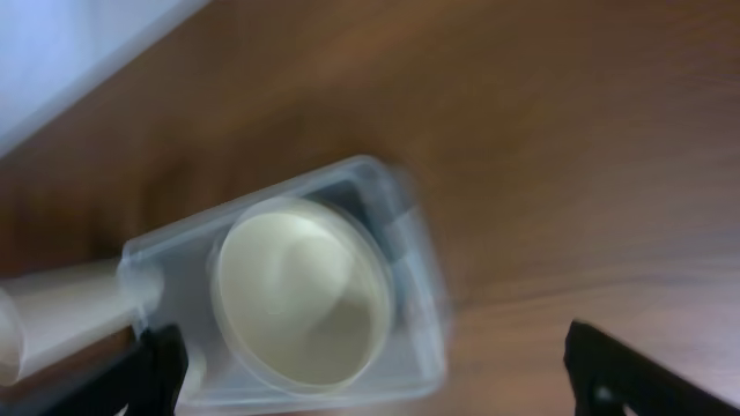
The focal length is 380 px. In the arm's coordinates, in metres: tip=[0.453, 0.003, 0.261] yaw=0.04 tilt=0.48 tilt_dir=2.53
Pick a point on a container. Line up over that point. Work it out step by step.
Container: at (355, 186)
Going straight down, the gripper lands at: (482, 205)
Error right in the picture ≈ -0.128 m
Error up in the picture ≈ 0.013 m
Picture right, in the arm's axes = (cos(yaw), sin(yaw)) = (cos(0.04), sin(0.04)) = (0.999, 0.040)
Picture up, in the arm's axes = (-sin(yaw), cos(yaw)) = (-0.040, 0.999)
Move = error right * picture right + error up * picture up = -0.128 * (0.999, 0.040) + 0.013 * (-0.040, 0.999) = (-0.128, 0.008) m
Target = tip + move = (0.453, 0.003) + (-0.128, 0.008) = (0.325, 0.011) m
Distance to move = sqrt((-0.128)^2 + 0.008^2) = 0.128 m
Lined up before the move (within 0.02 m)? 0.128 >= 0.02, so no
